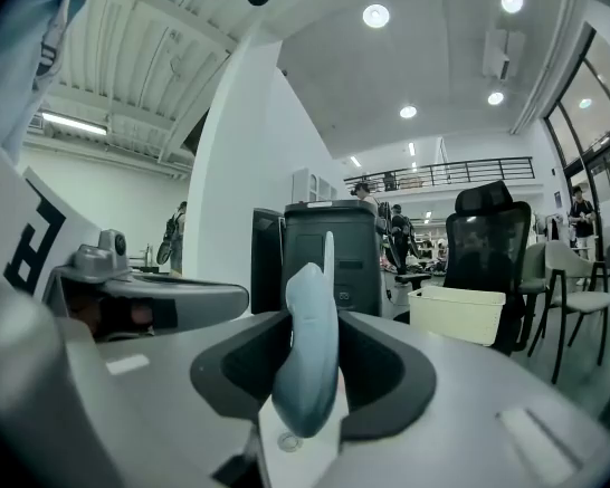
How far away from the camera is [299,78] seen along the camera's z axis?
3.17 metres

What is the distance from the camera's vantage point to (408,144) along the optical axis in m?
4.57

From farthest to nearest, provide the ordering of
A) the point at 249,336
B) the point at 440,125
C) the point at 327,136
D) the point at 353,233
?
the point at 327,136, the point at 440,125, the point at 353,233, the point at 249,336

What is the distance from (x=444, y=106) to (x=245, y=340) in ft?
19.95

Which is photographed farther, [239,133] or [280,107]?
[280,107]

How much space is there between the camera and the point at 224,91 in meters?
0.58

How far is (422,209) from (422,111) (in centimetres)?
307.1

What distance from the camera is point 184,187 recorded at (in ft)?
10.90

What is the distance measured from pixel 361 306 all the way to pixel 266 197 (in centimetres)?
156.1

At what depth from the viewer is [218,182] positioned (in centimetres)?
58.8

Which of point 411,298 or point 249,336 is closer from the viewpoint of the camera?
point 249,336

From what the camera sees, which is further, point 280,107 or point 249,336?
point 280,107

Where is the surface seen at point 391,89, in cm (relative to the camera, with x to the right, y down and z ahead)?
(215.8, -393.7, 296.4)

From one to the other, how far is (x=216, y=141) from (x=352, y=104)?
503.6 centimetres

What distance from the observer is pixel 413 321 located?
551mm

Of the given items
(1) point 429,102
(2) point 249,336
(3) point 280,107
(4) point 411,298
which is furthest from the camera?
(1) point 429,102

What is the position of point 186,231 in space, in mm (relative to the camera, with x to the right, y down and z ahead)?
(-501, -43, 640)

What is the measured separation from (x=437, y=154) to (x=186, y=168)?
7010 millimetres

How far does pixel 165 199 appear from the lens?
10.030 ft

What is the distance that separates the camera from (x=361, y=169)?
580.6 cm

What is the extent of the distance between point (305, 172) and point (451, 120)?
5196 mm

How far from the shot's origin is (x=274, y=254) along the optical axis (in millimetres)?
1199

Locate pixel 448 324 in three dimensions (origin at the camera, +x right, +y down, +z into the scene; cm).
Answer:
(47.6, 28.6, 43.3)
